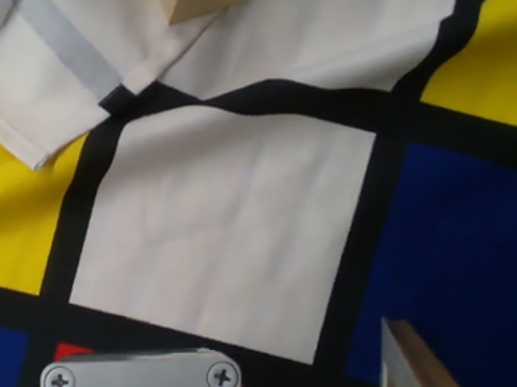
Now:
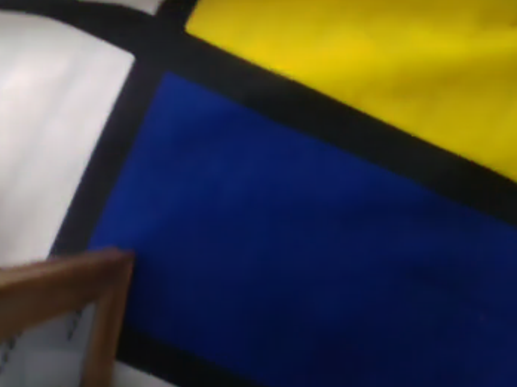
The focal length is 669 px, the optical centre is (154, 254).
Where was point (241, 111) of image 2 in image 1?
[486, 168]
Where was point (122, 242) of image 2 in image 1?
[390, 312]
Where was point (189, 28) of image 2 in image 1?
[424, 99]
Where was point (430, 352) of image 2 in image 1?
out of view
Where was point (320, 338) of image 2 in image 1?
out of view
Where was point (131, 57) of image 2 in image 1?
[373, 135]
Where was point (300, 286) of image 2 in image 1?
out of view
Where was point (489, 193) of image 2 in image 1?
out of view
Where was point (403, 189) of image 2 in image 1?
out of view
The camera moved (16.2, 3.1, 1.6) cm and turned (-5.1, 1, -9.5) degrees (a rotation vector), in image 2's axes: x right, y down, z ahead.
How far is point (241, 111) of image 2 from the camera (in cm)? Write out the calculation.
In image 1: (486, 168)
Lens distortion: small
Corrected for the turn = (486, 168) rotated by (5.1, -1, 9.5) degrees = (490, 164)
Shift in x = 490 - 241 = 249 px
Pixels from centre = 490 - 154 = 336 px
Depth = (focal length · move right - pixels from centre · move ahead) / shift = (669 · 16.2 - 336 · 1.6) / 249 = (10837.8 - 537.6) / 249 = 10300.2 / 249 = 41.4 cm
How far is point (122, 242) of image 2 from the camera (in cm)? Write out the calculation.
In image 1: (390, 312)
Lens distortion: small
Corrected for the turn = (390, 312) rotated by (5.1, -1, 9.5) degrees = (368, 289)
Shift in x = 368 - 122 = 246 px
Pixels from centre = 368 - 154 = 214 px
Depth = (focal length · move right - pixels from centre · move ahead) / shift = (669 · 16.2 - 214 · 1.6) / 246 = (10837.8 - 342.4) / 246 = 10495.4 / 246 = 42.7 cm
